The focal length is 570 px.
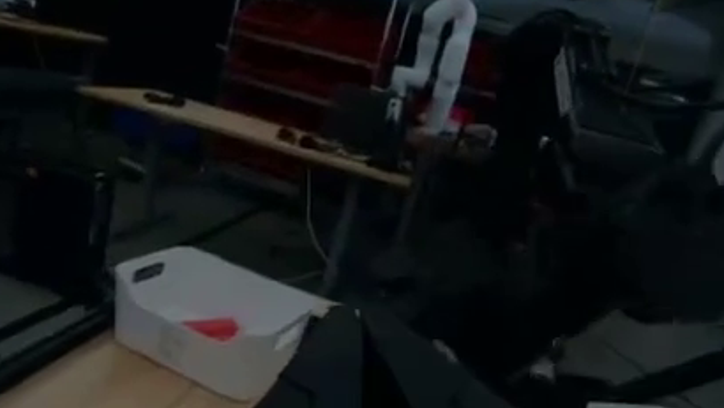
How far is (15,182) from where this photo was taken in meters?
2.223

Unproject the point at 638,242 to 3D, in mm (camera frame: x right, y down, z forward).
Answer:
(129, 19, 279)

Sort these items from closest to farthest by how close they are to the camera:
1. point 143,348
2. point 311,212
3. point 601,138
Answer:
point 601,138, point 143,348, point 311,212

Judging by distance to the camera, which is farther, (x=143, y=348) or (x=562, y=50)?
(x=143, y=348)

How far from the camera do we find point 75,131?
345.3 centimetres

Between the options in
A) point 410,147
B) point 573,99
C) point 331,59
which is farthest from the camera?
point 331,59

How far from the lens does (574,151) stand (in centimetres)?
36.5

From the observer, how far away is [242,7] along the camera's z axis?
12.706ft

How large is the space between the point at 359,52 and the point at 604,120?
3604 millimetres

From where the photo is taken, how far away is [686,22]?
437.7cm

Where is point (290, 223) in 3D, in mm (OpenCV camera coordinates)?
(-471, 128, 3685)

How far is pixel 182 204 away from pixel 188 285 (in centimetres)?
303.8

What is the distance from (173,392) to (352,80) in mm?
3518

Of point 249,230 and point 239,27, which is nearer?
point 249,230

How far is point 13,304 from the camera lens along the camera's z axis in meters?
2.101

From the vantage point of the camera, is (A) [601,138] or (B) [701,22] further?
(B) [701,22]

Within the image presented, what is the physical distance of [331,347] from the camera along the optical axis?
0.085 metres

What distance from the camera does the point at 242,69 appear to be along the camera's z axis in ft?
12.779

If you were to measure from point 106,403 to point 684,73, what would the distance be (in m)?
4.854

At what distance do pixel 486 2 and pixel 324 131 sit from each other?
79.55 inches

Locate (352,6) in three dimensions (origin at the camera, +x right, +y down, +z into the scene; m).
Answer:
(-0.076, -1.296, 3.842)

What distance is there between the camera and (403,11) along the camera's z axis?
3.919 meters

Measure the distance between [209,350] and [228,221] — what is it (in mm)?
2998
